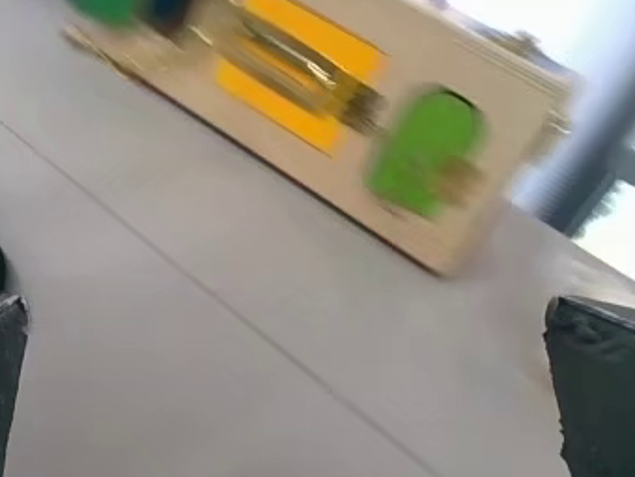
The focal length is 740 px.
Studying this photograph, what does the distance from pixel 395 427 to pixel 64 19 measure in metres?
0.412

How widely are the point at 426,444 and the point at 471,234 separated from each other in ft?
0.573

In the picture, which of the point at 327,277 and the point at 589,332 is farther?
the point at 327,277

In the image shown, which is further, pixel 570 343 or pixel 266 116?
pixel 266 116

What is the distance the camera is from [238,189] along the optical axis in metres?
0.440

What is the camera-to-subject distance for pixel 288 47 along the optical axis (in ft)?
1.517

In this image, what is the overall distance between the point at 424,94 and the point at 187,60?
15.8 centimetres

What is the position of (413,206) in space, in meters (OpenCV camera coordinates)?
(0.057, -0.019, 0.457)

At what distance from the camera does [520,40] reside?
47.8 cm

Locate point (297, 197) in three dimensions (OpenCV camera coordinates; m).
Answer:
(-0.013, -0.025, 0.466)

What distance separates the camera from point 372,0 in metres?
0.442

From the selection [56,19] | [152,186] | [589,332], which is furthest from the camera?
[56,19]

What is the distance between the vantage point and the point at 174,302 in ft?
1.042

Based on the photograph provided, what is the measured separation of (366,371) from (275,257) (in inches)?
3.35

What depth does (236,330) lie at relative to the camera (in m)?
0.322

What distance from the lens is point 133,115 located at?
0.465m

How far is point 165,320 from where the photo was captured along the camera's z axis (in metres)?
0.305

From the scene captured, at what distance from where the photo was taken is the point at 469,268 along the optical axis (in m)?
0.480

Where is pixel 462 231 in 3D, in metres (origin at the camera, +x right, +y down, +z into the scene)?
(0.084, -0.004, 0.453)

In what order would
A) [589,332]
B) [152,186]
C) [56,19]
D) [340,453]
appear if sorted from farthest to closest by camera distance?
[56,19]
[152,186]
[340,453]
[589,332]

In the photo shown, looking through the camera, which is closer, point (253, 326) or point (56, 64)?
point (253, 326)

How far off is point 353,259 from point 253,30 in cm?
16.1

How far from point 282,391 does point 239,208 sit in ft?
0.482
